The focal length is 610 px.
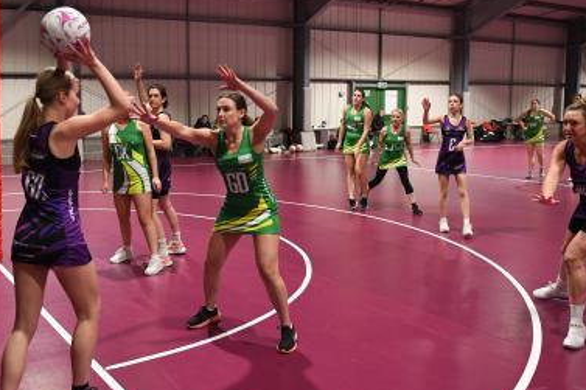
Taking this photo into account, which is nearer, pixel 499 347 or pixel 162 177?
pixel 499 347

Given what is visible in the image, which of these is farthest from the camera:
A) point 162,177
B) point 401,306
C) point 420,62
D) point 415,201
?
point 420,62

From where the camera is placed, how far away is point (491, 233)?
382 inches

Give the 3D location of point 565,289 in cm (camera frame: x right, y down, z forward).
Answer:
(275, 96, 658)

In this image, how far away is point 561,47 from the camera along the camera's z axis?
35.5 m

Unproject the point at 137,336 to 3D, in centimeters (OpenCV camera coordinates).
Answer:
(-134, 121, 519)

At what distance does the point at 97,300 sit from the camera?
3665 mm

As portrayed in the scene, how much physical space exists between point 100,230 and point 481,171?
39.9 ft

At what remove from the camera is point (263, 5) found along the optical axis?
2412cm

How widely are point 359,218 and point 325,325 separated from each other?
207 inches

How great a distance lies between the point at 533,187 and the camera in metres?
15.0

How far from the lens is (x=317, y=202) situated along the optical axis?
12.3m

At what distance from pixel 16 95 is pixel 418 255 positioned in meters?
15.7

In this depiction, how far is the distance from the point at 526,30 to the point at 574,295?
31.3 metres

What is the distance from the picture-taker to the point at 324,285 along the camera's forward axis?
6836mm

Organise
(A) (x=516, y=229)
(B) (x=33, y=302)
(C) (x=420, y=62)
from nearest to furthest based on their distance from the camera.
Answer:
(B) (x=33, y=302), (A) (x=516, y=229), (C) (x=420, y=62)

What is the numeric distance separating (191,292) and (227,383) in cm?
214

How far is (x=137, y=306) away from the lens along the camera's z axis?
5917mm

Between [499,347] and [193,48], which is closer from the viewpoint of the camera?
[499,347]

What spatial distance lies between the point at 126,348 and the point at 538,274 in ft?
16.2

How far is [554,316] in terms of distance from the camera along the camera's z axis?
19.9 ft

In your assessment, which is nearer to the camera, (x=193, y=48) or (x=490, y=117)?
(x=193, y=48)

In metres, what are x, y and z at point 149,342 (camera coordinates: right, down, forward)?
(-1.20, 1.23, 5.06)
